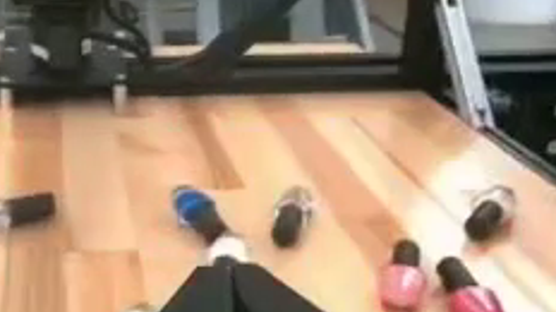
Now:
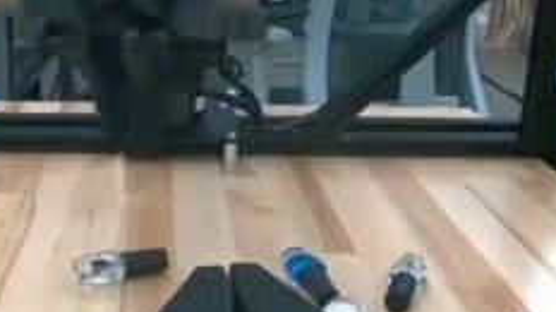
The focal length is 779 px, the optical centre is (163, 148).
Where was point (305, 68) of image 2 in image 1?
[197, 10]
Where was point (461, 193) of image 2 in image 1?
[346, 126]
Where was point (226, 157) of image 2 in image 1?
[115, 99]
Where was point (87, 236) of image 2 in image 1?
out of view
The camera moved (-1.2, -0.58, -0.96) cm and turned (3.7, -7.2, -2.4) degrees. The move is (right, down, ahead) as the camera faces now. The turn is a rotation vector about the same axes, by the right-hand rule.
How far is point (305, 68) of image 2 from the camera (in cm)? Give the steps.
Same point in image 1: (197, 10)
Lens distortion: small
Corrected for the turn = (197, 10) rotated by (-3.7, 7.2, 2.4) degrees = (300, 63)
Shift in x = 300 - 305 = -5 px, too small to triangulate
Estimated depth ≈ 177.7 cm
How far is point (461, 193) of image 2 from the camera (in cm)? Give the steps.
Same point in image 1: (346, 126)
Lens distortion: small
Corrected for the turn = (346, 126) rotated by (-3.7, 7.2, 2.4) degrees = (453, 187)
Shift in x = 453 - 461 = -8 px, too small to triangulate
Estimated depth ≈ 67.8 cm
